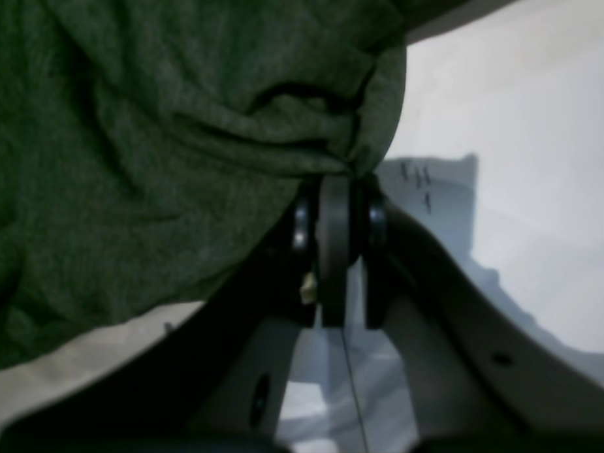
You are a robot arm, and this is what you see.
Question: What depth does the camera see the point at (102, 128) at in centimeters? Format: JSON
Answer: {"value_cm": 12.6}

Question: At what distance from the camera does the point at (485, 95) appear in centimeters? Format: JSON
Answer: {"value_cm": 9.9}

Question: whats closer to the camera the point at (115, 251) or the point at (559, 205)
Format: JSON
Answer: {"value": "point at (559, 205)"}

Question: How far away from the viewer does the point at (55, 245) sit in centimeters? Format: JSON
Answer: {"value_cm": 13.6}

